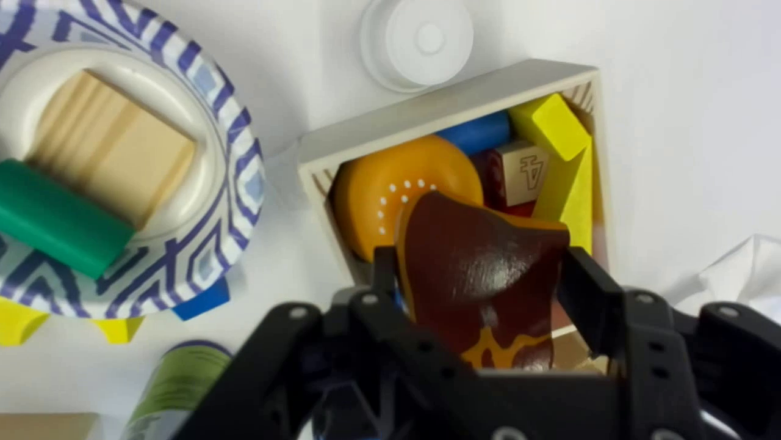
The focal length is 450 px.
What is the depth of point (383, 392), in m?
0.10
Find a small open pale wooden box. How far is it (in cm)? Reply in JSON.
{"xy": [452, 104], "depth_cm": 19.7}
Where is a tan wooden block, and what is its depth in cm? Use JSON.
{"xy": [119, 146], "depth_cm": 21.8}
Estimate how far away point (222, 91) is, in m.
0.19
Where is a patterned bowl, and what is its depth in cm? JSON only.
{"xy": [239, 183], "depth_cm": 20.9}
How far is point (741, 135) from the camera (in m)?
0.28
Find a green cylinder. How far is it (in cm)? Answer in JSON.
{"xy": [61, 217], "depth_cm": 20.6}
